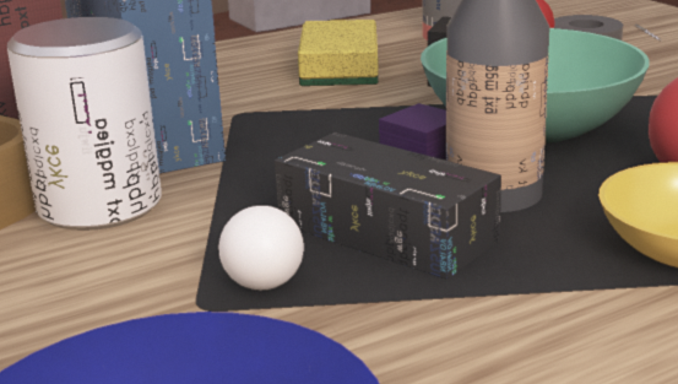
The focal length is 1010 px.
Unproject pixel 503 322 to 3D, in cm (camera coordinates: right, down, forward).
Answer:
(8.0, 6.3, 48.9)

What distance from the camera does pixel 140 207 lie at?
608 millimetres

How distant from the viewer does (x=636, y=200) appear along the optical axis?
0.57 m

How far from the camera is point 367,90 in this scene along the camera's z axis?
82.3 cm

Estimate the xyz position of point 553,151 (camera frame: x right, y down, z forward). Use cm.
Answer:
(14.7, -2.8, 68.5)

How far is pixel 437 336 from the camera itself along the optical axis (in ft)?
1.57

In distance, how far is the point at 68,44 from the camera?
563mm

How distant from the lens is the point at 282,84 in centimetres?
84.5

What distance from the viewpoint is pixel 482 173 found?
55.0cm

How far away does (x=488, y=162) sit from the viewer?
58.8 cm

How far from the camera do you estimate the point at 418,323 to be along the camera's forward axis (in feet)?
1.61

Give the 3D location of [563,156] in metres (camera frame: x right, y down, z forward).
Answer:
(0.151, -0.024, 0.676)
